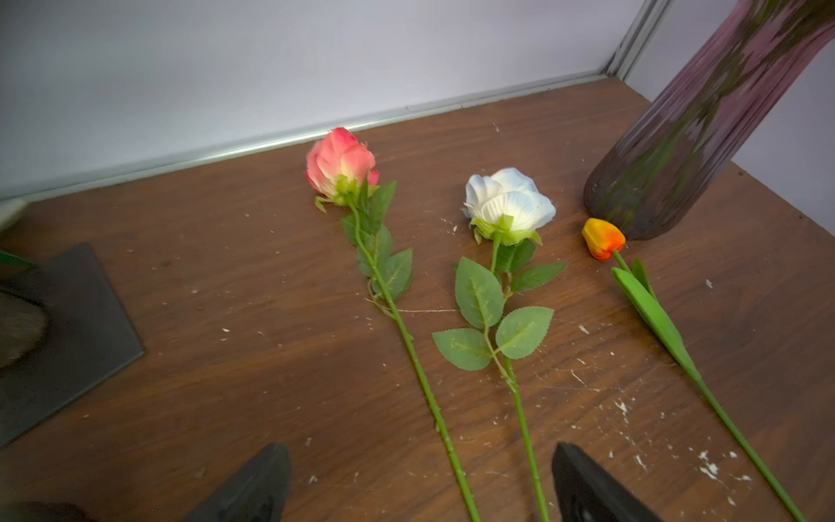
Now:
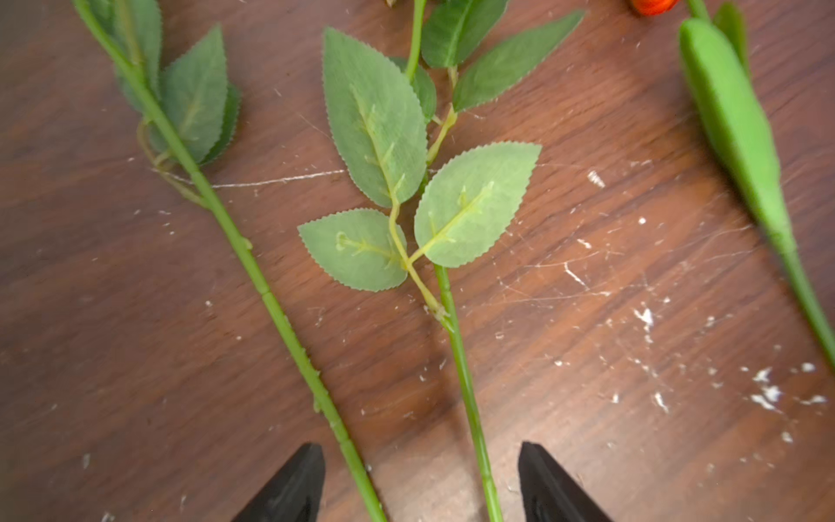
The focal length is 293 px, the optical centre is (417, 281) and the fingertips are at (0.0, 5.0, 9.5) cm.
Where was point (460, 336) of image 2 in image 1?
[519, 397]
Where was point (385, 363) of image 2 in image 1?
[474, 410]
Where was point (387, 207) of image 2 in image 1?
[481, 328]
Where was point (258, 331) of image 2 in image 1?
[407, 383]
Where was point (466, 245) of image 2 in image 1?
[521, 349]
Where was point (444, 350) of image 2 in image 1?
[507, 408]
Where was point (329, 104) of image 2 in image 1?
[457, 282]
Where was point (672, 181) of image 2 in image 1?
[626, 335]
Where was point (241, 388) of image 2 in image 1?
[396, 412]
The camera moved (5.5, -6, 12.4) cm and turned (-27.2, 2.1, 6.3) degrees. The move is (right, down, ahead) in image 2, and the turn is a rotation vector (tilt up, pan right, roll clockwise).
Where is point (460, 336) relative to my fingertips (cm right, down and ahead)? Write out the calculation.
Same point in image 1: (519, 397)
Lens distortion: small, but non-square pixels can throw off triangulation
Estimated depth ≈ 12.9 cm
Right of the camera ≈ 1.9 cm
Down from the camera ≈ 2.2 cm
From the fingertips = (right, down, depth) − fingertips = (1.9, 2.2, 12.9) − (0.0, 5.0, 9.5) = (1.9, -2.8, 3.4) cm
Between the fingers? no
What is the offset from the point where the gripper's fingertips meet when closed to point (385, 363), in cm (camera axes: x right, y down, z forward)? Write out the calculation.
Same point in image 1: (474, 410)
Lens distortion: small
Corrected for the turn = (474, 410) rotated by (27.2, -2.1, -6.3) degrees = (464, 258)
Disparity in y = 258 − 363 = -105 px
Pixels from centre = 258 − 281 = -23 px
Depth = (focal length × move down − pixels from centre × move ahead) / disparity = (293 × (-6) − (-23) × 12.4) / (-105) = (-1758 − (-285.2)) / (-105) = -1472.8 / (-105) = 14.0 cm
Right of the camera ≈ -1.5 cm
Down from the camera ≈ 3.6 cm
From the fingertips = (right, down, depth) − fingertips = (-1.5, 3.6, 14.0) − (0.0, 5.0, 9.5) = (-1.5, -1.4, 4.5) cm
Between the fingers? no
